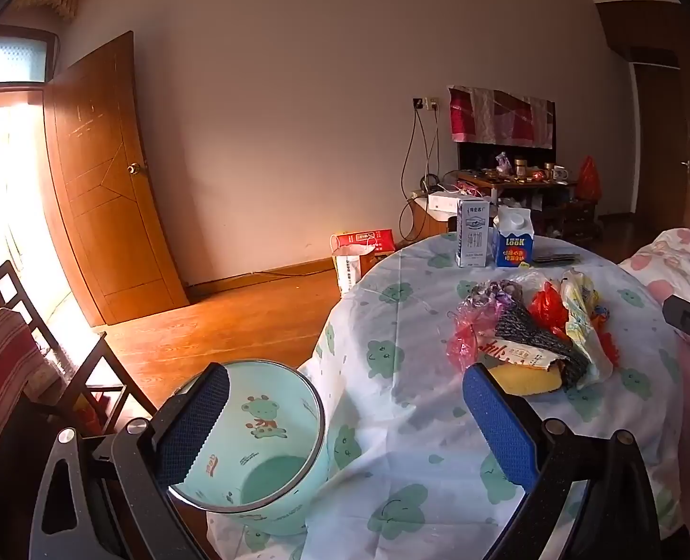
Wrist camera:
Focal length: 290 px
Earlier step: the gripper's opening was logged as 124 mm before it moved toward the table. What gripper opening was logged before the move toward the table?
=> The logged gripper opening was 124 mm.
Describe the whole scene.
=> A gripper is held over a room with a wooden floor, facing a round table covered in a white cloth with green patterns. On the table are two cartons and a pile of plastic bags and wrappers, and a pale green bin stands beside it. Behind are an open wooden door letting in bright light and a television partly covered by a cloth.
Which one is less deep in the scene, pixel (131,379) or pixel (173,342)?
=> Pixel (131,379) is the nearer one.
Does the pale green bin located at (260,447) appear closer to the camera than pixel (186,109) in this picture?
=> yes
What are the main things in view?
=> Table with patterned cloth, cartons, pile of bags and wrappers, bin, door, chair, covered TV
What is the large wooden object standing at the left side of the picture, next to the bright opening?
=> An open wooden door
